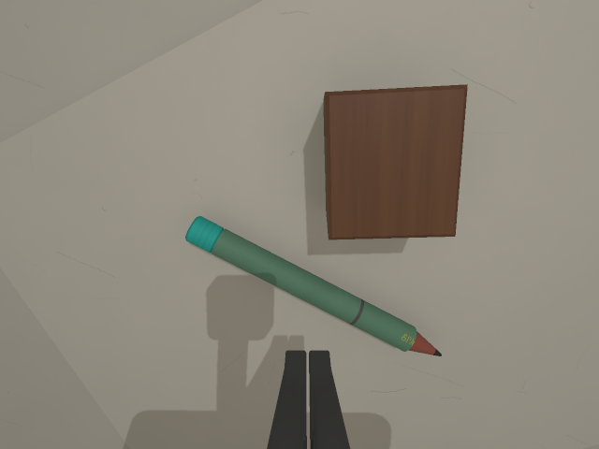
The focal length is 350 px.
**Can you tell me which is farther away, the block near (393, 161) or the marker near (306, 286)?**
the marker

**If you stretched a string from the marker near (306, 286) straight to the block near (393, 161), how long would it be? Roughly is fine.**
approx. 8 centimetres

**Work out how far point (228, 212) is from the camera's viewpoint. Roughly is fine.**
approx. 18 centimetres

